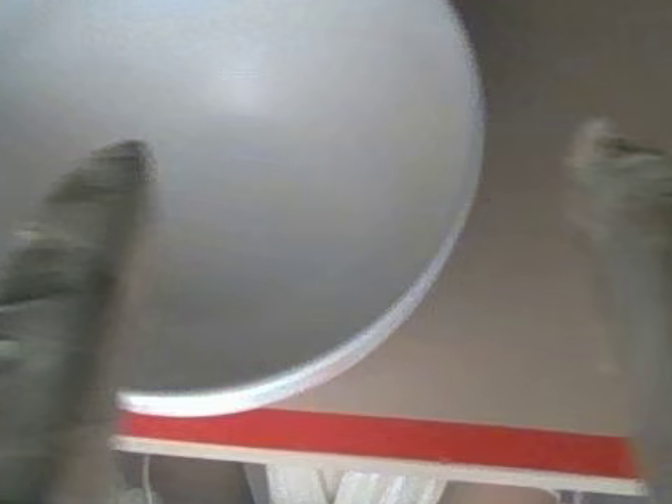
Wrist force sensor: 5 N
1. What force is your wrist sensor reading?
5 N.
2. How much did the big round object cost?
I can't tell from a photo.
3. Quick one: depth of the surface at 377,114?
23.8 cm.
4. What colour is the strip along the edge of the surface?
Red.
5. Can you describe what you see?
I see a large, shiny, round metallic-looking object on a brownish surface with a coloured strip along its edge, and my two blurry gripper fingers on either side.
